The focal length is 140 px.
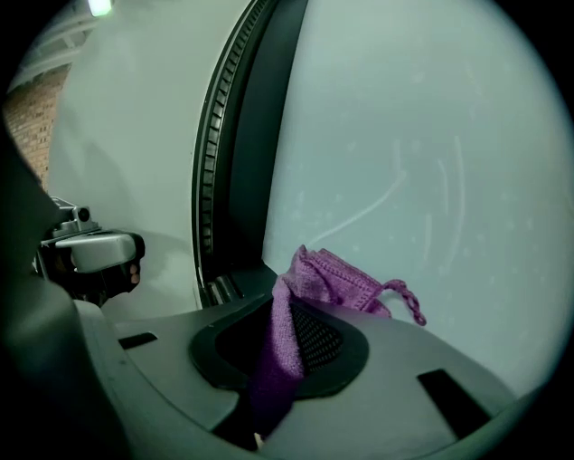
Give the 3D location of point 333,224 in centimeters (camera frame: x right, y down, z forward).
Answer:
(3.9, -0.5, 11.1)

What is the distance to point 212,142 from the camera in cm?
11.8

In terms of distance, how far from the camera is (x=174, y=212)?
0.697 ft

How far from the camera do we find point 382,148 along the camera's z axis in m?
0.074

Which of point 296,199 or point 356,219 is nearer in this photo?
point 356,219

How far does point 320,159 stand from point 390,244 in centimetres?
9.1

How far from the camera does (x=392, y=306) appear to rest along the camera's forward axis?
0.084m

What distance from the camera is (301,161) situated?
13.3cm

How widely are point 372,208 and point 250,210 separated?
0.137 m

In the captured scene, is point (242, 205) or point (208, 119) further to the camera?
point (242, 205)

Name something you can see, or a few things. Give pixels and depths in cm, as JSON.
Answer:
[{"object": "ribbed seal", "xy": [211, 153], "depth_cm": 12.2}, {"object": "purple knitted cloth", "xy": [332, 280], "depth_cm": 10.1}]

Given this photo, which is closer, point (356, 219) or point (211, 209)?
point (356, 219)

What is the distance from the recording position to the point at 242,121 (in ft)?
0.411

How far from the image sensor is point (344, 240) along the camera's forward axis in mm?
104

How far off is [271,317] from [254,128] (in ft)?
0.631

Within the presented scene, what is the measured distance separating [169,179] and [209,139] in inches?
5.62

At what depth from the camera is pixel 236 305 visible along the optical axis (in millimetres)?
82

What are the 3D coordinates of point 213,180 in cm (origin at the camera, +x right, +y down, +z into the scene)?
(-8.0, -5.4, 13.4)
